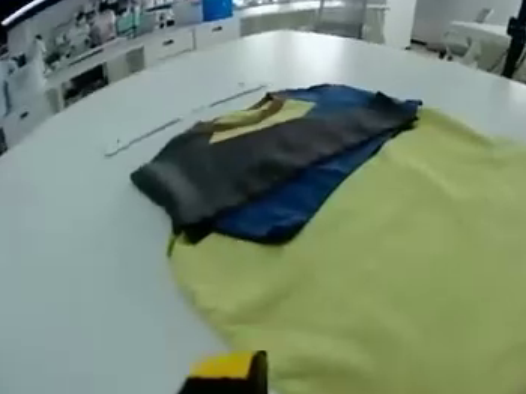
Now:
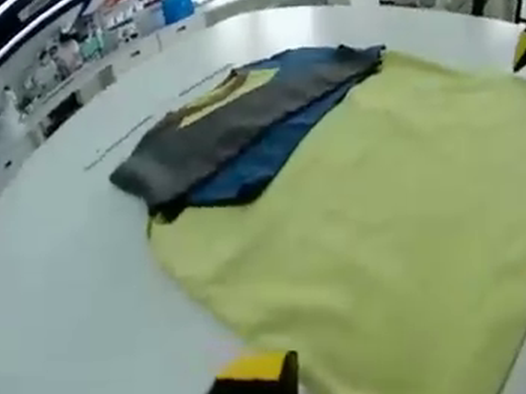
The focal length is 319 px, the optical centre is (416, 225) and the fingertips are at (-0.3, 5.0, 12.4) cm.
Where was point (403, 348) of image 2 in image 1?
out of view
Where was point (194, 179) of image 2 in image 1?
[223, 206]
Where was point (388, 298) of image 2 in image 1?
[406, 362]
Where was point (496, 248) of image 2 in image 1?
[508, 328]
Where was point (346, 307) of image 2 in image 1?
[367, 367]
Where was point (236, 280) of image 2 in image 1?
[261, 323]
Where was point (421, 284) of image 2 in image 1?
[438, 354]
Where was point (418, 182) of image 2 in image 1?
[444, 253]
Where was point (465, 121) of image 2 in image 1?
[492, 192]
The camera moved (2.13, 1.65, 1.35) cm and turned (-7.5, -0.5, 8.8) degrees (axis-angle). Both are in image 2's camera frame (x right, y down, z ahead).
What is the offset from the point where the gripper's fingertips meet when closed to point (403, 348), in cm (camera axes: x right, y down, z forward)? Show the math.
Match in image 1: out of view, so can't triangulate
Estimated depth ≈ 14.0 cm
Right of the camera ≈ -0.6 cm
Down from the camera ≈ 5.7 cm
From the fingertips = (right, down, depth) − fingertips = (-0.6, 5.7, 14.0) − (-0.3, 5.0, 12.4) = (-0.3, 0.7, 1.6) cm
If I closed now, would that point be between the fingertips? no
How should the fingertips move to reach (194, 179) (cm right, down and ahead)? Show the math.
Match in image 1: (223, 206)
Lens distortion: too large to triangulate
Estimated depth ≈ 21.0 cm
Right of the camera ≈ -17.9 cm
Down from the camera ≈ -3.7 cm
From the fingertips = (right, down, depth) − fingertips = (-17.9, -3.7, 21.0) − (-0.3, 5.0, 12.4) = (-17.6, -8.7, 8.6) cm
If I closed now, would that point be between the fingertips? no
